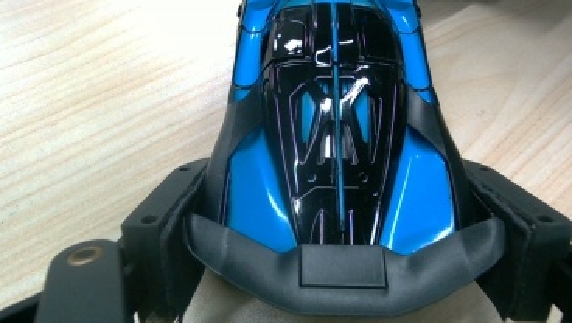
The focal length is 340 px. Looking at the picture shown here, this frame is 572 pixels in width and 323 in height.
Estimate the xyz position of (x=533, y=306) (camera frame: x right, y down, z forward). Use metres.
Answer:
(0.047, 0.028, 0.063)

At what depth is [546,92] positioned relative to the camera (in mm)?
130

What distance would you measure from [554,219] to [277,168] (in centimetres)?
5.5

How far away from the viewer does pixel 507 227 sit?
0.065 m

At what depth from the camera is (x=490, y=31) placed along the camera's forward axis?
14.8 centimetres

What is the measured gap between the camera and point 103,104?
13.2 cm

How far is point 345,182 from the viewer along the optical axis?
0.073m

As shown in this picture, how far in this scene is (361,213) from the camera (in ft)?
0.231

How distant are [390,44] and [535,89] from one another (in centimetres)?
8.3

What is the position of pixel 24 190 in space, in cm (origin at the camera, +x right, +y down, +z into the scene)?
(-8.7, 1.0, 11.4)

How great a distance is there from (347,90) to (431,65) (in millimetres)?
76

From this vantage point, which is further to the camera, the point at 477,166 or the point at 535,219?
the point at 477,166

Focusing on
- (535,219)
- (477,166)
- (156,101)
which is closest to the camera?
(535,219)

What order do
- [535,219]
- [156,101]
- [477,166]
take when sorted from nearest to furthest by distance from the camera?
1. [535,219]
2. [477,166]
3. [156,101]

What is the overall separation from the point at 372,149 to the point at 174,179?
0.154ft

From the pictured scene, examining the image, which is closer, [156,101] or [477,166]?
[477,166]

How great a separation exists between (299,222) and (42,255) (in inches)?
3.32

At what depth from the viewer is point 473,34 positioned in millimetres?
147

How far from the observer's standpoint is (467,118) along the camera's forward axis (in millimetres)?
124

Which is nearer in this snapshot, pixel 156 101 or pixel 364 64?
pixel 364 64

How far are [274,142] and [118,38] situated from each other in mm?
112

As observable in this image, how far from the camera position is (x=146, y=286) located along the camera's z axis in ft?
0.210

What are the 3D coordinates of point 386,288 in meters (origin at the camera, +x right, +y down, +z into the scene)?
(0.018, 0.023, 0.060)
